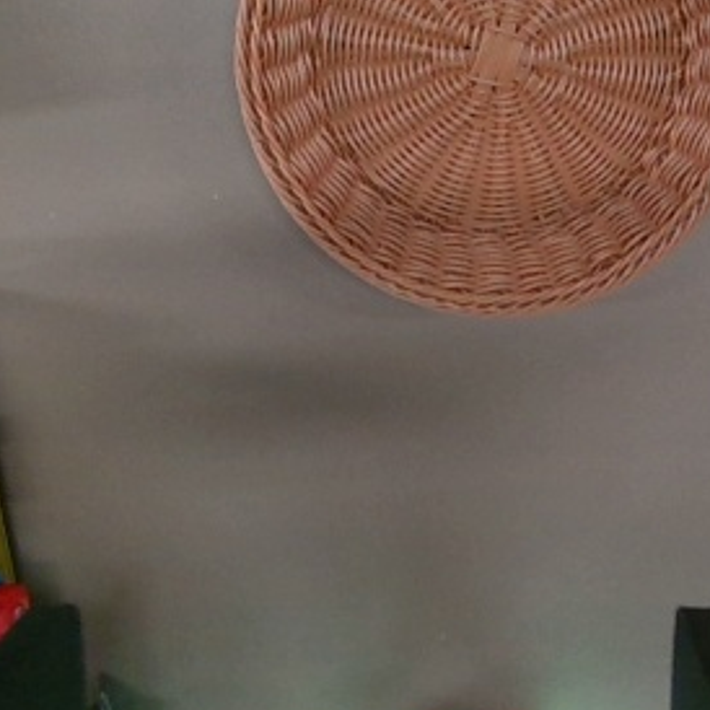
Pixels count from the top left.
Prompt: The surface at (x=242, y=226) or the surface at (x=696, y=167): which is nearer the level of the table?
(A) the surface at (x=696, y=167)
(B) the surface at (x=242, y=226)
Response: (B)

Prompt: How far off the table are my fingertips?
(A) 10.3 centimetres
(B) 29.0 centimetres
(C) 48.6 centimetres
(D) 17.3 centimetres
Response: (C)

